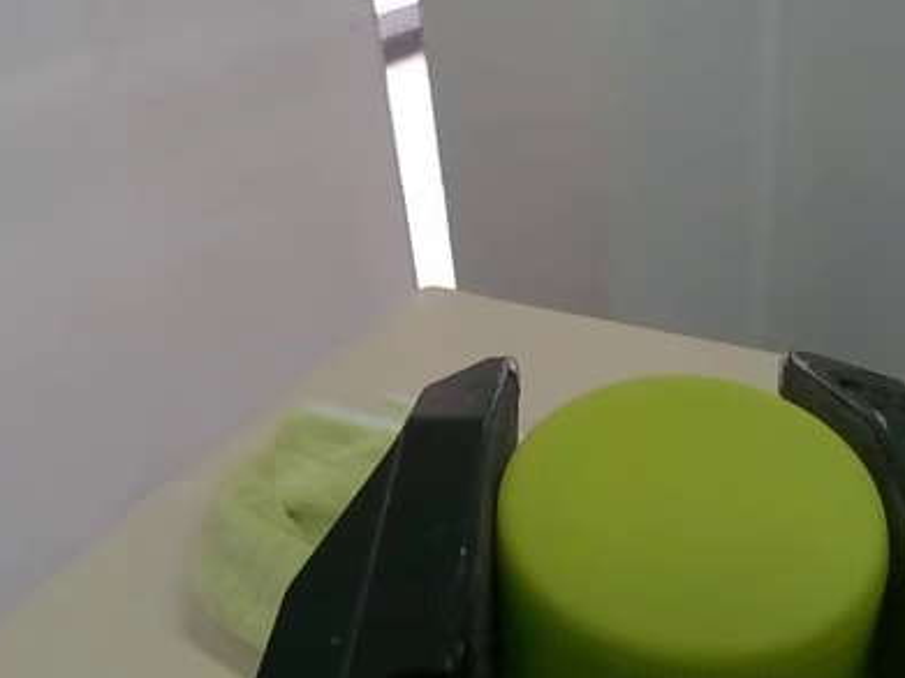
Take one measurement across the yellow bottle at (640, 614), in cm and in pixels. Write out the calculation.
Physical size ≈ 2.7 cm
Opposite edges: (501, 614), (873, 614)
Apparent size = 873 − 501 = 372 px
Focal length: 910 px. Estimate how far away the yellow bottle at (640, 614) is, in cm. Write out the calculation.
Distance from the camera = focal length × physical size ÷ apparent size = 910 × 2.7 ÷ 372 = 6.6 cm
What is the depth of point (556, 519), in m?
0.069
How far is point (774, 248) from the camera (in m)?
0.774
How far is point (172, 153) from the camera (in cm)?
57.9
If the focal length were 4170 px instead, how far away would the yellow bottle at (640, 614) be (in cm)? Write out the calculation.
Distance from the camera = focal length × physical size ÷ apparent size = 4170 × 2.7 ÷ 372 = 30.3 cm
